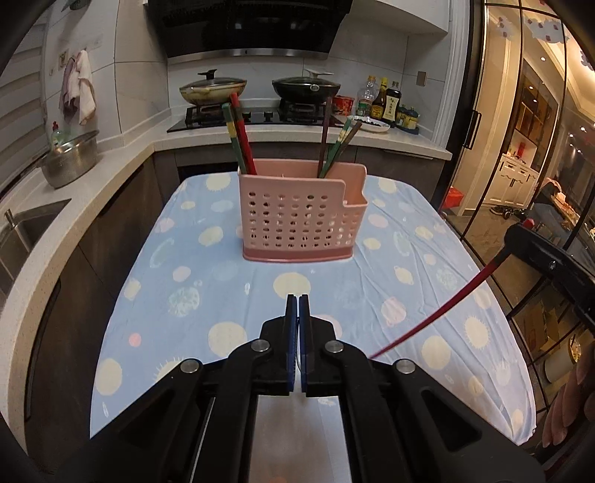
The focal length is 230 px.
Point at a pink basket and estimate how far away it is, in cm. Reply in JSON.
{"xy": [296, 217], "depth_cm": 31.0}
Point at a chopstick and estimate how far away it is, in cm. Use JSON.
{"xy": [232, 128], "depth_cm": 21.0}
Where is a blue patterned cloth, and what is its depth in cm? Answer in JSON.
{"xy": [190, 297], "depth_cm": 29.0}
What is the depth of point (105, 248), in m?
0.432
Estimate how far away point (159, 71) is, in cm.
78.2
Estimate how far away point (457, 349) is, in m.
0.252
